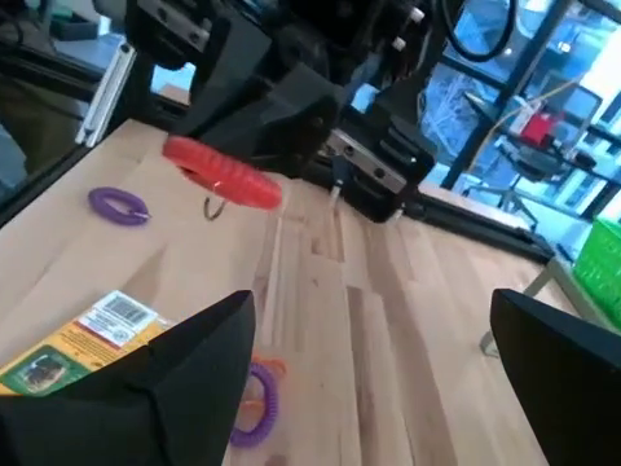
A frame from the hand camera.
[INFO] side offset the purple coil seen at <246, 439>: 7.5 cm to the left
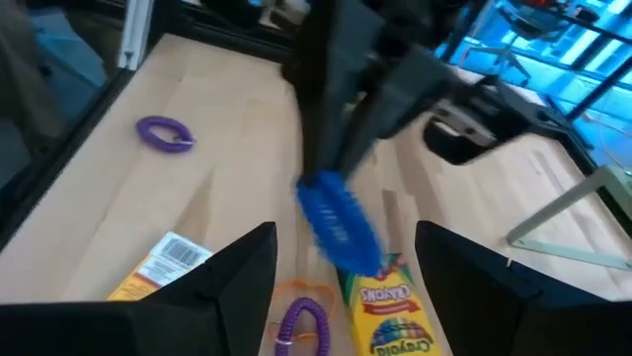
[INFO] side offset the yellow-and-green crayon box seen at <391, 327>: 4.6 cm to the right
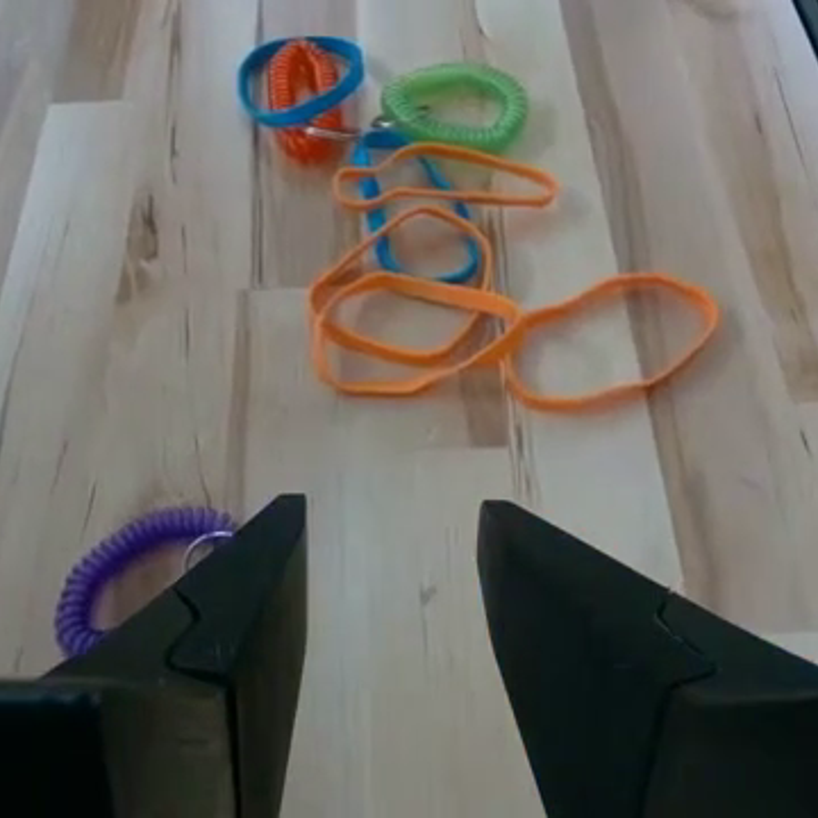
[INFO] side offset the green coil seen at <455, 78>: 4.0 cm to the right
